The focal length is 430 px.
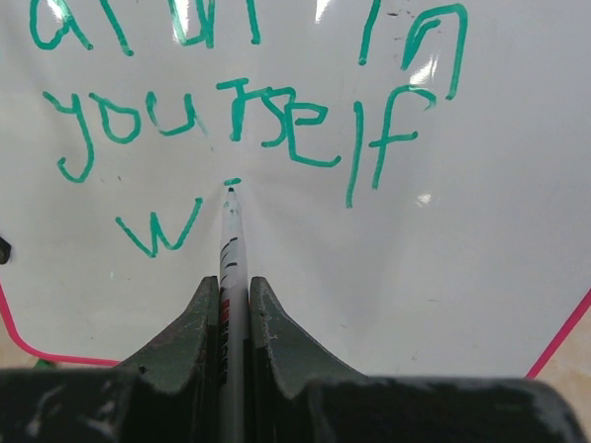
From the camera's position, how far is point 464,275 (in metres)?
0.245

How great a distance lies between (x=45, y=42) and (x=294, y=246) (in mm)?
148

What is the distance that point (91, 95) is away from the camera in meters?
0.178

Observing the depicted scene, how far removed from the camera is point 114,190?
205 millimetres

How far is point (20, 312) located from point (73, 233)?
0.080 m

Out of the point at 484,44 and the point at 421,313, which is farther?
the point at 421,313

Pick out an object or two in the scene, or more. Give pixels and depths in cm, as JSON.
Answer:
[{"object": "marker", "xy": [233, 233], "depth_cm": 16.7}]

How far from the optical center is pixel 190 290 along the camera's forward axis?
0.802ft

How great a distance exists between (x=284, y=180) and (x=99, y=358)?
0.602 feet

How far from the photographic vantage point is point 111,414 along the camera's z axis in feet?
0.097

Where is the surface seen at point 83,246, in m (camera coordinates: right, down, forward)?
(-0.116, 0.014, 0.223)

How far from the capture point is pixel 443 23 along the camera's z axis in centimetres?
17.2

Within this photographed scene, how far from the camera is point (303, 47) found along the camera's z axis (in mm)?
173

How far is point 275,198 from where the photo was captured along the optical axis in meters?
0.212

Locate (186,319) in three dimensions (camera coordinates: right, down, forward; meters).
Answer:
(-0.025, 0.022, 0.095)

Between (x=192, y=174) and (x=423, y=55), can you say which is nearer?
(x=423, y=55)

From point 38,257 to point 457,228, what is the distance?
227 millimetres

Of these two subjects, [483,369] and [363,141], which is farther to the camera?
[483,369]
